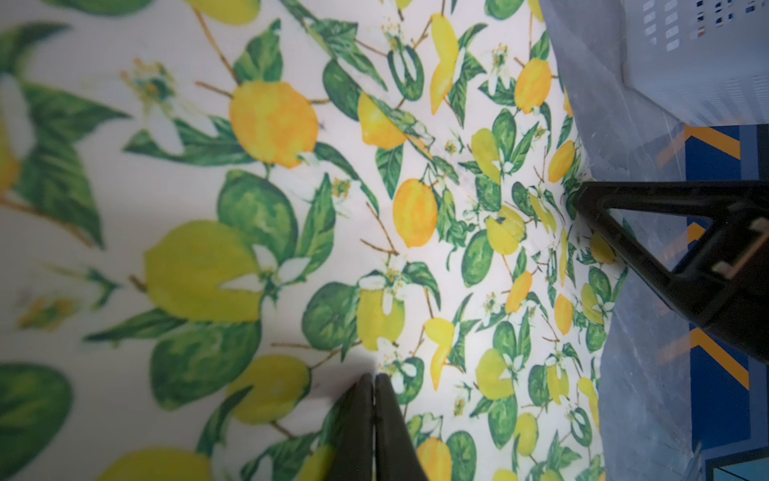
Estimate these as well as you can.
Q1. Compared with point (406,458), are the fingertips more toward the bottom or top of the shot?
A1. Top.

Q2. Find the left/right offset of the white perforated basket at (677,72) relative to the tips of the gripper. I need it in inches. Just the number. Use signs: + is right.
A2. 10.3

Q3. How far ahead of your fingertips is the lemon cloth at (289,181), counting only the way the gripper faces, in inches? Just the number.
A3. 0.5

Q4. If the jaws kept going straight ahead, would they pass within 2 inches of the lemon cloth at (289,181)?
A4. No.

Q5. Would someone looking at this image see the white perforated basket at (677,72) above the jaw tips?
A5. Yes.

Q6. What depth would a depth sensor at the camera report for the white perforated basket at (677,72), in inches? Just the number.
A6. 9.1

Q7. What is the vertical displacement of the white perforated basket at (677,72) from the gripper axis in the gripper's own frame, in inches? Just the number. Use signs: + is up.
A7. 4.0

